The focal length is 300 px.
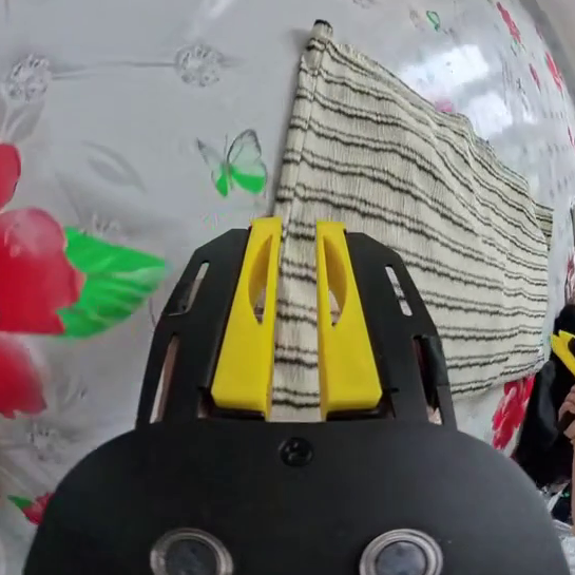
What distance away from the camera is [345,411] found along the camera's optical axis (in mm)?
69

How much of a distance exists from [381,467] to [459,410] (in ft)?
1.265

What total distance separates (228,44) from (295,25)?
3.20 inches

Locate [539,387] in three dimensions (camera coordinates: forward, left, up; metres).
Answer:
(0.531, -0.573, -0.269)

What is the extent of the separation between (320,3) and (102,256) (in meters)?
0.324

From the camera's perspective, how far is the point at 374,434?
2.20 inches

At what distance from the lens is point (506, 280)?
399 millimetres

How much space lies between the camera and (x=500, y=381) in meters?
0.408

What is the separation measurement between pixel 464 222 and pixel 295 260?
238 millimetres

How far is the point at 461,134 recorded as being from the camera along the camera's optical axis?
0.328 m

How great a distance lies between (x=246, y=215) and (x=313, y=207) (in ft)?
0.181

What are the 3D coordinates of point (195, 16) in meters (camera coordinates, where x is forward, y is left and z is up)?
(0.168, 0.081, 0.215)

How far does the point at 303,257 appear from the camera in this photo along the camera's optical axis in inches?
8.81

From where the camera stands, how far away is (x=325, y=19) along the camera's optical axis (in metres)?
0.223

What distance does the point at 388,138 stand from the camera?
0.824 ft

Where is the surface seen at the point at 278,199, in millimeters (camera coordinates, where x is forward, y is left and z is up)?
(215, 7, 65)

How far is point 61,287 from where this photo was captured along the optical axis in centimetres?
15.5

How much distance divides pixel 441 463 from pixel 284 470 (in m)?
0.030
